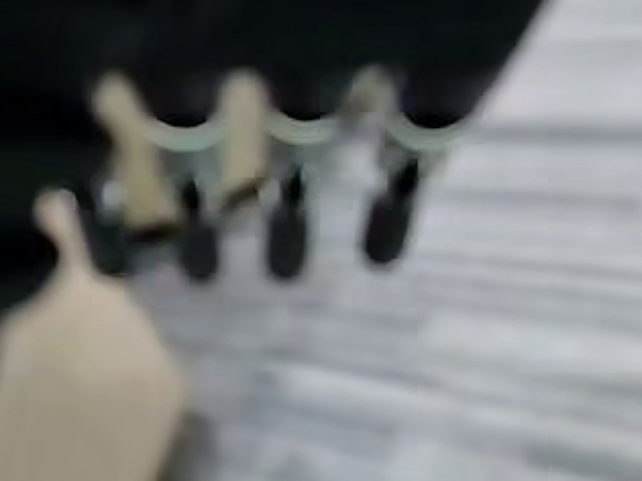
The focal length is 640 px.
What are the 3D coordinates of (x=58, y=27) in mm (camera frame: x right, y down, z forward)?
(-21, -17, 55)

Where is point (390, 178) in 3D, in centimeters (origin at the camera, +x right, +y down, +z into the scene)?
(1.3, -1.1, 13.3)

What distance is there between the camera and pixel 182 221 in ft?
0.496

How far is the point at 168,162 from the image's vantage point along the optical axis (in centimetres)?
13.8

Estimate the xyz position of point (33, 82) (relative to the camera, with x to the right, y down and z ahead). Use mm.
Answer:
(-24, -13, 55)

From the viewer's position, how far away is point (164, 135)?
13.2cm

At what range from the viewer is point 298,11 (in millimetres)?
82

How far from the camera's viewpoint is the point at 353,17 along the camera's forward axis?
0.278 feet

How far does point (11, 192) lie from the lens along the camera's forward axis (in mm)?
57

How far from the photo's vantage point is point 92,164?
63mm

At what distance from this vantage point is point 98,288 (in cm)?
34.1

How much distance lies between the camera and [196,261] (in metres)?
0.159
